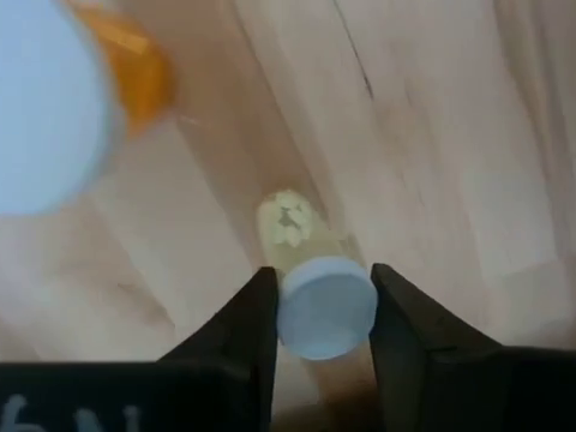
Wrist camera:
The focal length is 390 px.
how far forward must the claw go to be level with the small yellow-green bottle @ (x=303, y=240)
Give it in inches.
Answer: Around 0.4 in to go.
